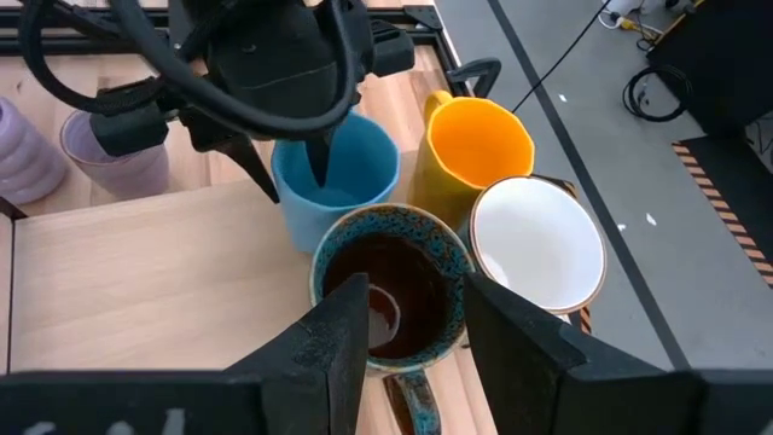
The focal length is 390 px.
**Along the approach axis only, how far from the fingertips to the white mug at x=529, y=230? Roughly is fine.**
Approx. 14 cm

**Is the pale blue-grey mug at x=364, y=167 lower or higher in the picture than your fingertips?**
Higher

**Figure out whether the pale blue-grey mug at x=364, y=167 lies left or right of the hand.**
Left

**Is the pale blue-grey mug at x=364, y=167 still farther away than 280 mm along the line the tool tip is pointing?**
No

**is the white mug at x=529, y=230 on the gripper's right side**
Yes

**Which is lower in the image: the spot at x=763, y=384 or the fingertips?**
The spot at x=763, y=384

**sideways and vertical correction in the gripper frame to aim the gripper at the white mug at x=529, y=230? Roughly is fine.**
8 cm to the right, then 4 cm down

